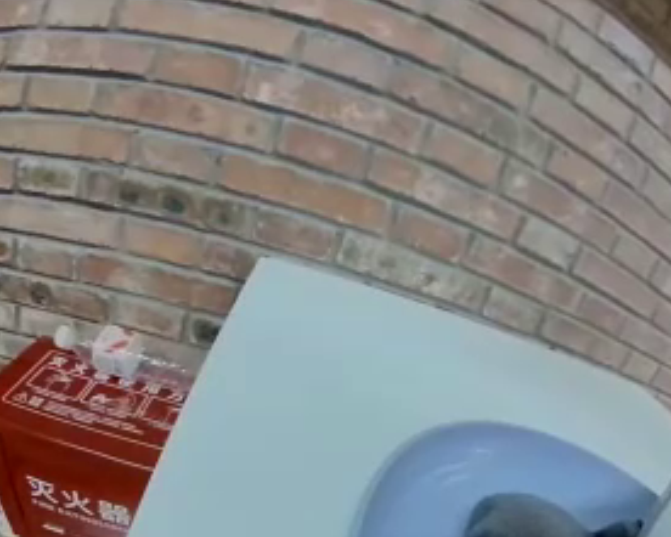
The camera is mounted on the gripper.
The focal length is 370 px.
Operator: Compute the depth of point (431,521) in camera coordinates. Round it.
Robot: 5 inches
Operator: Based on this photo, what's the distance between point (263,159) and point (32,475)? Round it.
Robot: 21 inches
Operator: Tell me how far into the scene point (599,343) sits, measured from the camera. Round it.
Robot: 24 inches
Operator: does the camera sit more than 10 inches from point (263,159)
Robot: Yes
